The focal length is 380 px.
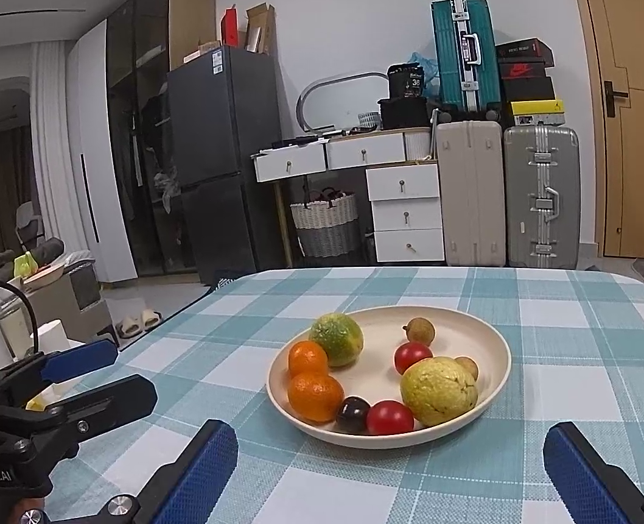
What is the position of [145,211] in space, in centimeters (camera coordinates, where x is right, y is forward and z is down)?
(-173.4, 335.0, -53.7)

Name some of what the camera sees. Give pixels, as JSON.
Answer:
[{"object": "plate", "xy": [495, 382]}]

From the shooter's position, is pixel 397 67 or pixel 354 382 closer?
pixel 354 382

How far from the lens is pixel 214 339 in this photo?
0.537 meters

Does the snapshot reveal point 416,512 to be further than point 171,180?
No

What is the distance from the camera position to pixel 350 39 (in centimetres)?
266.5

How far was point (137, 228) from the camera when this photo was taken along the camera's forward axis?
3.443m

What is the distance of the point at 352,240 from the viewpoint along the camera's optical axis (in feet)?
8.173

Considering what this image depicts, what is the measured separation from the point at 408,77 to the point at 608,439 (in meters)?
2.457

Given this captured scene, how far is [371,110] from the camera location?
279.6 cm

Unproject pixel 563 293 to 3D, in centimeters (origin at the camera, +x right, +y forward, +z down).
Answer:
(35.8, 47.2, 3.7)

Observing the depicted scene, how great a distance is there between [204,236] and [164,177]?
797mm

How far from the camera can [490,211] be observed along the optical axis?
1.957 meters

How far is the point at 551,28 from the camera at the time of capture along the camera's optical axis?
2.031 meters

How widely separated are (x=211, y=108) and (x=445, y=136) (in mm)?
1723

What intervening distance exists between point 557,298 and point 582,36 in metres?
2.801

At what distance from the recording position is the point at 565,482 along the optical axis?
0.070 meters

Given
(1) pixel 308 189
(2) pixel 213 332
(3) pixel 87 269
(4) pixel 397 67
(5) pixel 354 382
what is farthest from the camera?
(1) pixel 308 189
